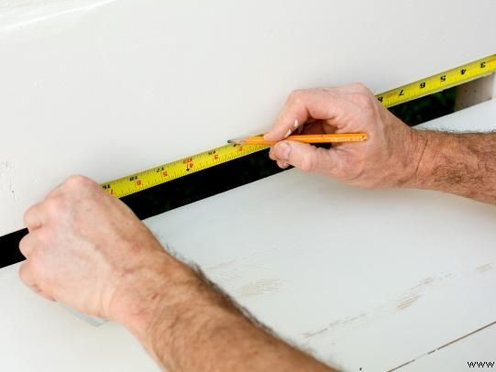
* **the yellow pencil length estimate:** 12.0 cm
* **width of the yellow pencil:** 0.6 cm
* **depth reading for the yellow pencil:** 86.9 cm
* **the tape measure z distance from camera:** 97.0 cm
